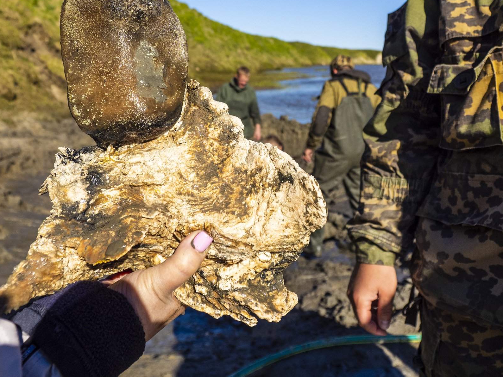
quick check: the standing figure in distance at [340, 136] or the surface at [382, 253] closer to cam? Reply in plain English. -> The surface at [382, 253] is nearer the lens.
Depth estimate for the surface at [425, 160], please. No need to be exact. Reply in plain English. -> I'd estimate 168 cm.
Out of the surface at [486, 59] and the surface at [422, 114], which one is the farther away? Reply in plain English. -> Looks like the surface at [422, 114].
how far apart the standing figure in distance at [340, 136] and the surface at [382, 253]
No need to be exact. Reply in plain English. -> Best guess: 214 cm.
